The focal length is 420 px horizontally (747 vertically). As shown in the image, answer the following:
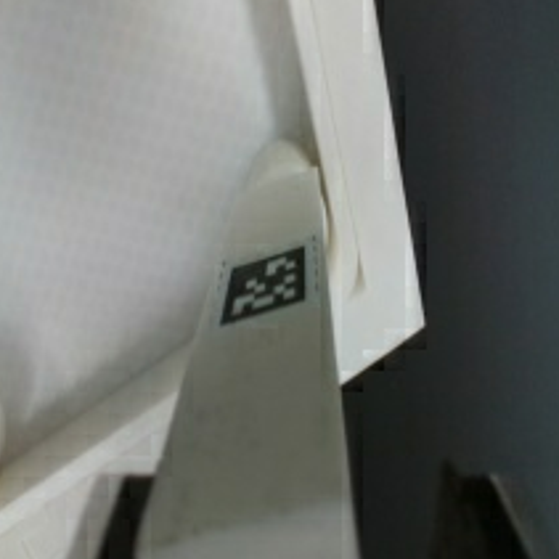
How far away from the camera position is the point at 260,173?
174 mm

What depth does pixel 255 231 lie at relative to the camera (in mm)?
136

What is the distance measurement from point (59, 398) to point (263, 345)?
15.7 centimetres

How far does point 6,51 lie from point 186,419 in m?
0.147

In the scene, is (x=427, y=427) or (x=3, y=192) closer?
(x=3, y=192)

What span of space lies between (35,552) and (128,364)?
0.063 m

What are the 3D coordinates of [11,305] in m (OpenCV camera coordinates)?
(-0.124, 0.007, 0.196)

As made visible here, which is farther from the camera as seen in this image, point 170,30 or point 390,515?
point 390,515

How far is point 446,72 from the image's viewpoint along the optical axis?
0.183 meters

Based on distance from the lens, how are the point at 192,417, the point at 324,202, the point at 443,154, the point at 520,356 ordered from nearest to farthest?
the point at 192,417 → the point at 324,202 → the point at 443,154 → the point at 520,356

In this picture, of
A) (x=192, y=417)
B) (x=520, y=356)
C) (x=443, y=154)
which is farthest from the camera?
(x=520, y=356)

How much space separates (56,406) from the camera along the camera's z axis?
8.15 inches

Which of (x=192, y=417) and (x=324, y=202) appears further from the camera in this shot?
(x=324, y=202)

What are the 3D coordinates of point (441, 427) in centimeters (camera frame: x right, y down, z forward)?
(8.6, 4.4, 22.3)

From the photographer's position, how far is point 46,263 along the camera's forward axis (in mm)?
192

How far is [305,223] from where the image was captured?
13.0cm

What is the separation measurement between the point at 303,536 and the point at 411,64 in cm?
14.8

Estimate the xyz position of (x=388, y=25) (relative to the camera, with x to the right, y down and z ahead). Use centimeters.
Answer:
(4.6, -6.1, 17.7)

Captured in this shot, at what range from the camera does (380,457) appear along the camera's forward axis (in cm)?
22.5

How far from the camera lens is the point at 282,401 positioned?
0.257ft

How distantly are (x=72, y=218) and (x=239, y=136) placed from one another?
78mm

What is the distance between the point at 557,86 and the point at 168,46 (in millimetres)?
171

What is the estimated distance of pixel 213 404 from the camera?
83mm
